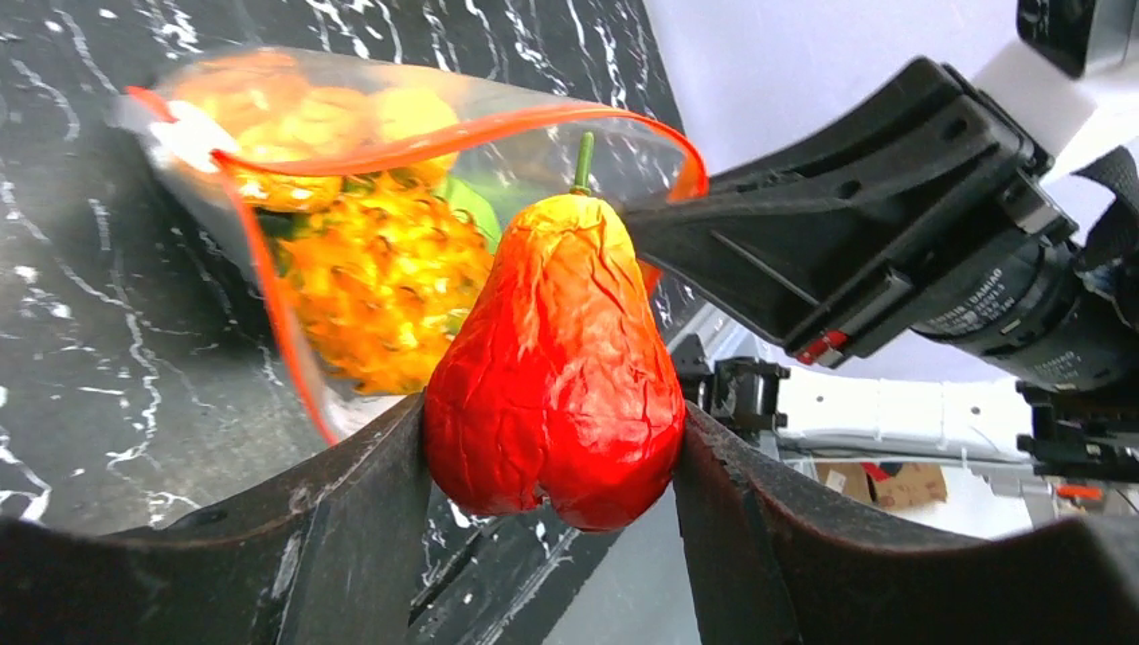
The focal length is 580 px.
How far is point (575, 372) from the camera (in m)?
0.11
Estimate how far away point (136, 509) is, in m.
0.31
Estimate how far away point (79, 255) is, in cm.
29.6
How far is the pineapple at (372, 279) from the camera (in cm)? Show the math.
Physical size ≈ 8.6 cm
Edge pixels: (322, 355), (431, 194)
Apparent size = √((431 - 322)² + (355 - 194)²) = 194 px
Distance = focal length · physical size / apparent size = 580 · 8.6 / 194 = 25.7 cm
